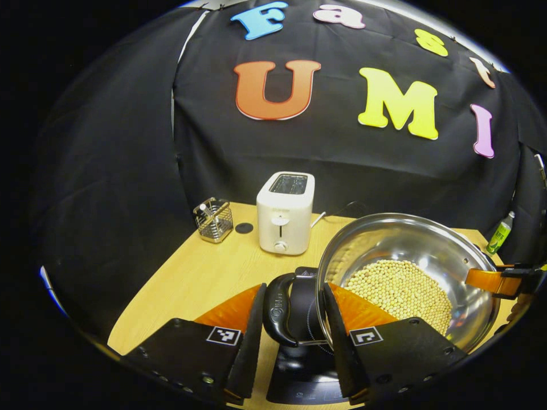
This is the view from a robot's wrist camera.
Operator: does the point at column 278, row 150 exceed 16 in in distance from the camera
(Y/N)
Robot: Y
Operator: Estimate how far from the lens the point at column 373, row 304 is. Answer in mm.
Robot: 90 mm
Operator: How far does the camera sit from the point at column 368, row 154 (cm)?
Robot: 59.9 cm
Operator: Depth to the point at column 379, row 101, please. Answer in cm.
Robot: 49.8 cm
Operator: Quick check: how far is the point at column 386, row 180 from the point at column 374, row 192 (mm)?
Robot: 76 mm
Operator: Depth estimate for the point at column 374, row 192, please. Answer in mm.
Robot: 654 mm
